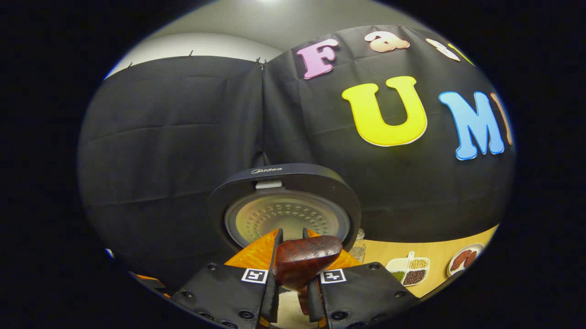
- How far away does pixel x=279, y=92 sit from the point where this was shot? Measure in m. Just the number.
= 0.748
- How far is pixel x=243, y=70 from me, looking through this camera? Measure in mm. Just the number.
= 809
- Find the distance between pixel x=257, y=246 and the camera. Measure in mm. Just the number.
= 96
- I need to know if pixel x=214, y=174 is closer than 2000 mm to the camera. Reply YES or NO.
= YES
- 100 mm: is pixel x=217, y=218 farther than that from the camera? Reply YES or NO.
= YES
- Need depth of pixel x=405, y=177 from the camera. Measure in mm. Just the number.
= 418
